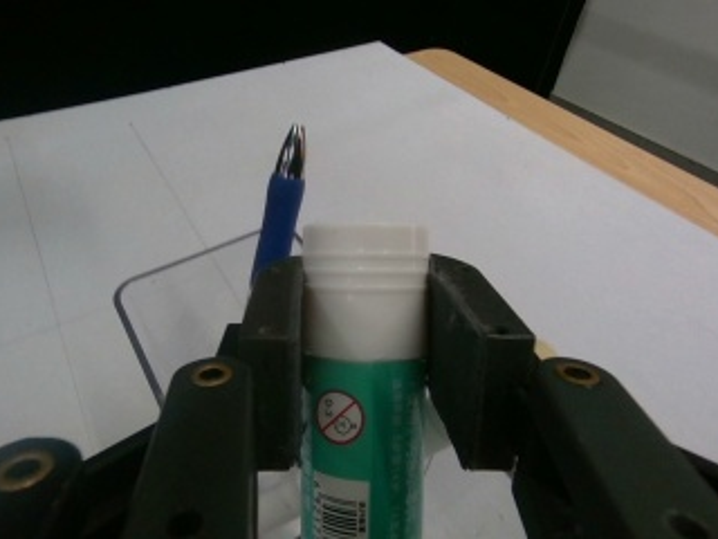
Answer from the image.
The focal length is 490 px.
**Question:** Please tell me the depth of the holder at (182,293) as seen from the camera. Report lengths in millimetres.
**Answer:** 273 mm

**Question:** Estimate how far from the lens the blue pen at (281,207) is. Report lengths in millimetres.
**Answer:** 155 mm

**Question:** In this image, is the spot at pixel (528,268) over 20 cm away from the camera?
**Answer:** yes

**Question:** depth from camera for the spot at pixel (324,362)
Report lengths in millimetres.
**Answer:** 89 mm

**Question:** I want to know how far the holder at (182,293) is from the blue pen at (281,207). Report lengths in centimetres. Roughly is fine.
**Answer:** 14 cm

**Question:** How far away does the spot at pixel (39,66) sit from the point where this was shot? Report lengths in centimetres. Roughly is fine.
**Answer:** 62 cm

